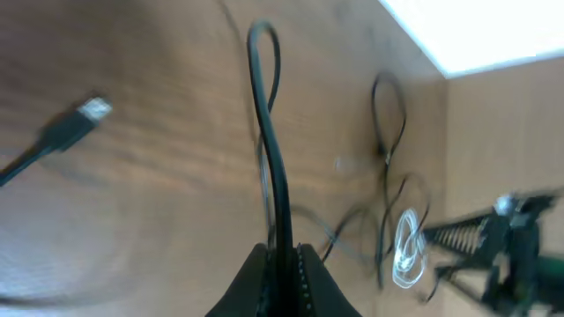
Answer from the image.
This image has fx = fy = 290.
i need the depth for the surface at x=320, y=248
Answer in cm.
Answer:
about 36.9 cm
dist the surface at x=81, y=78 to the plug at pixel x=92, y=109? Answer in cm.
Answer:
about 2.0 cm
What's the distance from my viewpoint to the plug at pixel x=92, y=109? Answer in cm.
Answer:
about 18.9 cm
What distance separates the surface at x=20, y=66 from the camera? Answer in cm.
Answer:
about 16.4 cm
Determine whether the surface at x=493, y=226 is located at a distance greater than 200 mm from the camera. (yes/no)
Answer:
yes
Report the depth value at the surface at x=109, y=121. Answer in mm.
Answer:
about 196 mm
